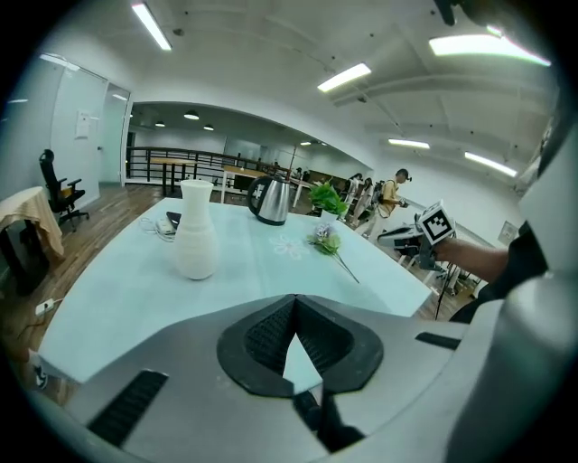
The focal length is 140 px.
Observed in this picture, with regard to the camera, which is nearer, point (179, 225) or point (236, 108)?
point (179, 225)

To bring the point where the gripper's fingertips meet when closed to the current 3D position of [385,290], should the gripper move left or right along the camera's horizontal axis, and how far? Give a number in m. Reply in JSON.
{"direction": "right", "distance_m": 0.317}

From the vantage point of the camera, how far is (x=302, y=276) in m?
0.379

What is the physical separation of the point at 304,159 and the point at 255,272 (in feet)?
17.571

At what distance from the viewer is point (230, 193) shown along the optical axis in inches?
137.16

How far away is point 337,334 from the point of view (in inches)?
2.52

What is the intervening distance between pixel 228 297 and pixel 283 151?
15.907 ft

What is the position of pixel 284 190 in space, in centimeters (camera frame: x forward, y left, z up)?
(63.4, 3.7, 18.4)

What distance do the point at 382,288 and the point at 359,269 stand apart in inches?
4.52

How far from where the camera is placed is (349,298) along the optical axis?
340mm

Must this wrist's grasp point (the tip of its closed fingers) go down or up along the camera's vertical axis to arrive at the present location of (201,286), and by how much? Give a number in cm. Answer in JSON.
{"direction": "down", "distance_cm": 6.9}

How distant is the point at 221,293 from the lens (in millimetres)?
253

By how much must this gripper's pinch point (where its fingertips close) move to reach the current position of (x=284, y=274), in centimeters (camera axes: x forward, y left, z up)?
(25.9, 3.0, -7.3)

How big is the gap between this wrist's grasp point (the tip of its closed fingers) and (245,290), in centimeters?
22.1

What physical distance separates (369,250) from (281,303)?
2.474 feet

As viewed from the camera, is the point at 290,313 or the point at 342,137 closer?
the point at 290,313

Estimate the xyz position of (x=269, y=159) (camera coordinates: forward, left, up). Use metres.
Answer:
(4.260, 0.775, 2.333)

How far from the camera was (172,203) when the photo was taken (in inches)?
20.95

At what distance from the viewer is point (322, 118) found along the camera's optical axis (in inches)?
131.43

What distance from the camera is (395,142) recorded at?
11.071ft

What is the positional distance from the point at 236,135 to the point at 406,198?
5.774 metres

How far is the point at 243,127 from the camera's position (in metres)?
3.462

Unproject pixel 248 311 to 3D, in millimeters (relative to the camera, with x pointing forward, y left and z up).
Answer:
(79, 29, -54)

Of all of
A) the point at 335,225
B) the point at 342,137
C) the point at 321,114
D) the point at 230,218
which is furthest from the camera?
the point at 342,137

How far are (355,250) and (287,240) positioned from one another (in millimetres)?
346

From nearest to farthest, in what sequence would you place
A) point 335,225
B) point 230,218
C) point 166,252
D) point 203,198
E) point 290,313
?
1. point 290,313
2. point 203,198
3. point 166,252
4. point 230,218
5. point 335,225

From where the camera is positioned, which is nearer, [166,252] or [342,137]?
[166,252]
